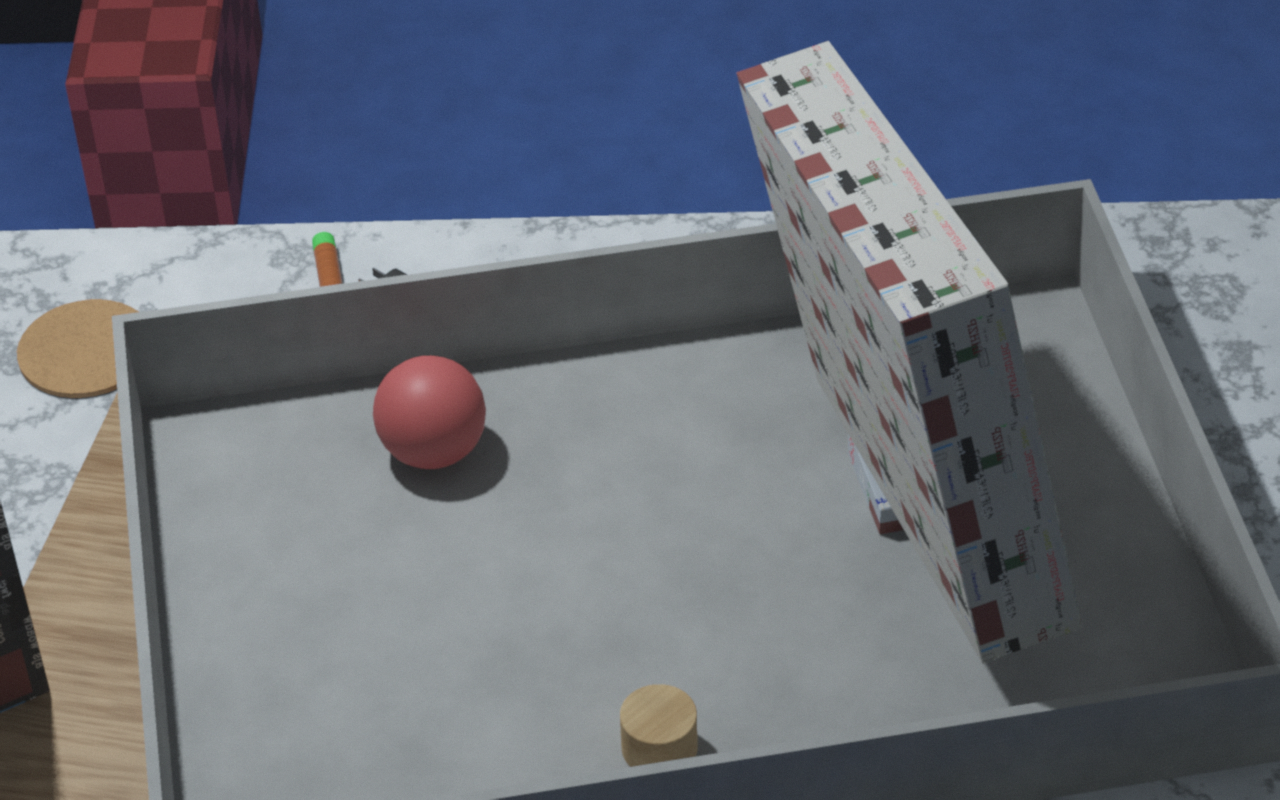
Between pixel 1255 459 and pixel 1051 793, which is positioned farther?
pixel 1255 459

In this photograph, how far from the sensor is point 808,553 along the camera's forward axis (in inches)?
66.95

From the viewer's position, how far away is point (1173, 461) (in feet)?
5.594

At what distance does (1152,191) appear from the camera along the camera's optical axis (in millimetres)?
3148

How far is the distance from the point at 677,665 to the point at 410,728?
0.152m

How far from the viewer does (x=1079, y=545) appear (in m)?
1.699

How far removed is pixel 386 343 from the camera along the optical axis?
1799 mm

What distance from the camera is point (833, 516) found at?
5.645ft

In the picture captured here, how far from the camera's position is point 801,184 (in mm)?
1579

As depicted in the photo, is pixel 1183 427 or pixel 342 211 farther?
pixel 342 211

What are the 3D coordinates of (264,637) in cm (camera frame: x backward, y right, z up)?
(-166.6, -21.2, -13.4)

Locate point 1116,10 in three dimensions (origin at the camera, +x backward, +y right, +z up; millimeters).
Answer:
(-3372, 544, 444)

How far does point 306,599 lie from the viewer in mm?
1686

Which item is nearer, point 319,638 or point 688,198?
point 319,638

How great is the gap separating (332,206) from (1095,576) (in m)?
1.625

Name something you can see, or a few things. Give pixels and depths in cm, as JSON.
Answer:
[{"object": "box", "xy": [914, 349], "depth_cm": 142.7}, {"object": "ball", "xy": [429, 412], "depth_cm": 171.0}]

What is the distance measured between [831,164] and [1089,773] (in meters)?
0.350

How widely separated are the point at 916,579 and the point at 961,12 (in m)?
1.791
